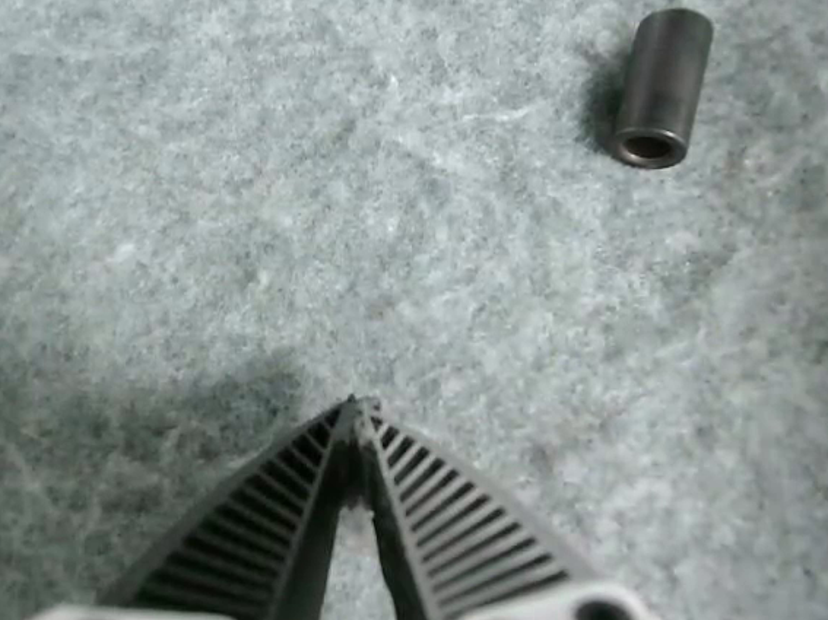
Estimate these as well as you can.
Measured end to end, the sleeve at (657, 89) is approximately 3.8 centimetres.
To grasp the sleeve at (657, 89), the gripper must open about 1.7 centimetres.
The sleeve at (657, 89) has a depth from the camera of 15.1 centimetres.
